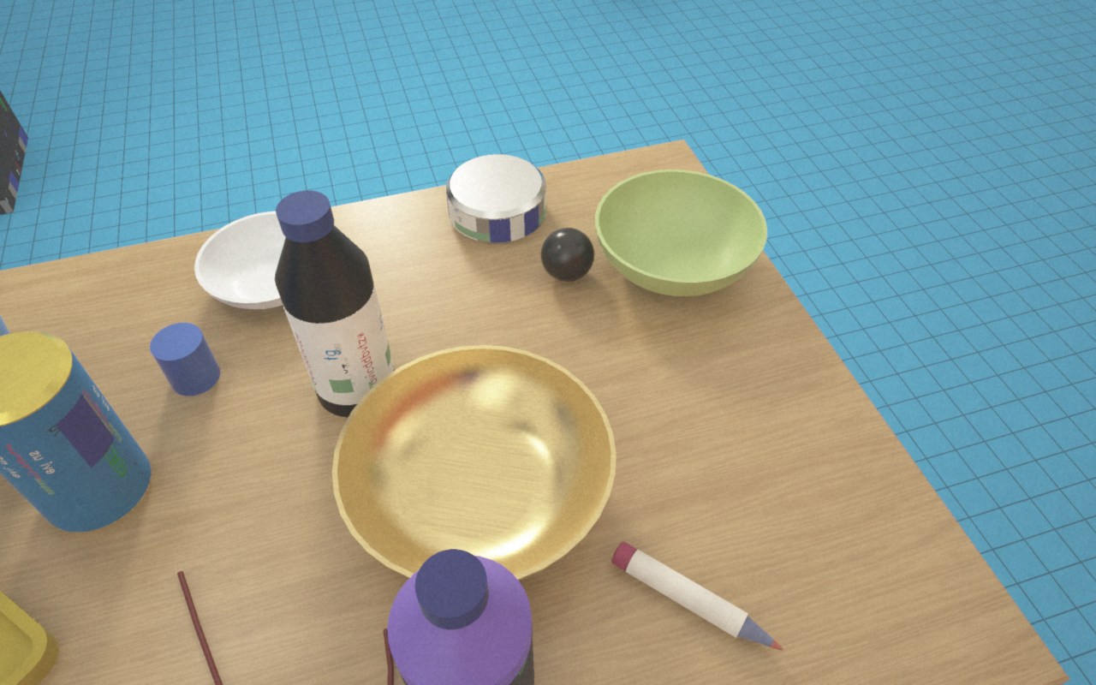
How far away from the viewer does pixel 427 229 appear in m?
0.68

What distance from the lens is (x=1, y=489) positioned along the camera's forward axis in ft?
1.69

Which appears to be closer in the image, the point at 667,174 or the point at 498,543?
the point at 498,543

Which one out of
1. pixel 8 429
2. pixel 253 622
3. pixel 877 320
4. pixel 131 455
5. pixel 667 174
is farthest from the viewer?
pixel 877 320

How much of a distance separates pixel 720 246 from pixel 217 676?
472 millimetres

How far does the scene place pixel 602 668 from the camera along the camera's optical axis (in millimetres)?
441

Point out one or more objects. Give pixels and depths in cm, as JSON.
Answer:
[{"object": "cylinder", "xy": [185, 359], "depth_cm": 53.8}, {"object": "bowl", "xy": [474, 461], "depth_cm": 52.4}]

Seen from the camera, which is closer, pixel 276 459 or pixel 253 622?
pixel 253 622

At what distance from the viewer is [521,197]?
0.65 meters

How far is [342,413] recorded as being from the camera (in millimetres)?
550

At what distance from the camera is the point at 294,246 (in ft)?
1.49

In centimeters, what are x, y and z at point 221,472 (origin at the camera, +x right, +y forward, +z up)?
(-21.6, 52.4, -8.6)

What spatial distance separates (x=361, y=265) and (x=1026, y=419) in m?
1.22

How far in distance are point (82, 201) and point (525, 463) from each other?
1.53 meters

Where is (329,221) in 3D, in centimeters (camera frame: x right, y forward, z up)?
(-12.4, 44.8, 6.9)

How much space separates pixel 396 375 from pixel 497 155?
0.851ft

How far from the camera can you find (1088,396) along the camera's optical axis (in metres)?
1.32

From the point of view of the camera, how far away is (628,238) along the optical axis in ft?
2.16
